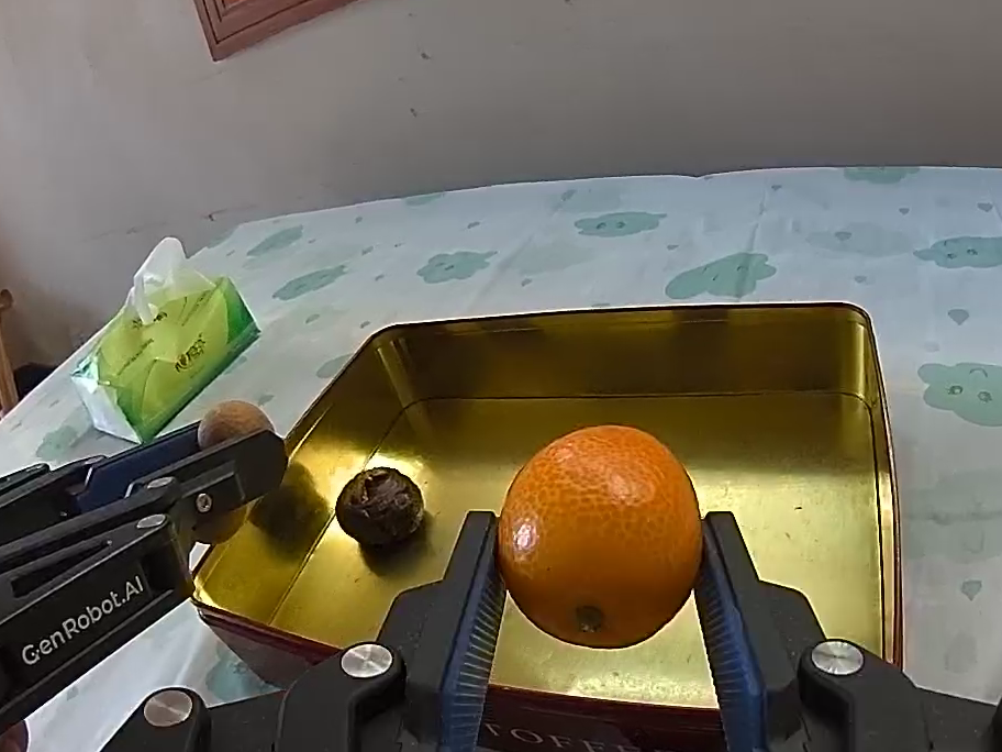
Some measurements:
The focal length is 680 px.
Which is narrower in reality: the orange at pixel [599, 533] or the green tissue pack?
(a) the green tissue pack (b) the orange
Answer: (b) the orange
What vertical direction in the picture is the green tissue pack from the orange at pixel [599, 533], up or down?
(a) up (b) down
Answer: (a) up
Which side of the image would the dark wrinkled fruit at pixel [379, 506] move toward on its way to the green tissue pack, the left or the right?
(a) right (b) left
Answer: (b) left
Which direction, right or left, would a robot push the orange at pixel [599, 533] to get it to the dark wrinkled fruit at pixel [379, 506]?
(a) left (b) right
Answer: (a) left
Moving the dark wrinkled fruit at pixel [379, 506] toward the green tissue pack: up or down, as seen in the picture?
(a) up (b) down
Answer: (a) up
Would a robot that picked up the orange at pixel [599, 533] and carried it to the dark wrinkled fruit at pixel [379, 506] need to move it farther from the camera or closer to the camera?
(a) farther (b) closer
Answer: (a) farther
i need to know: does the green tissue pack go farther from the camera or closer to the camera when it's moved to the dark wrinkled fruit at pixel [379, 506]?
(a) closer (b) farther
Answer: (a) closer
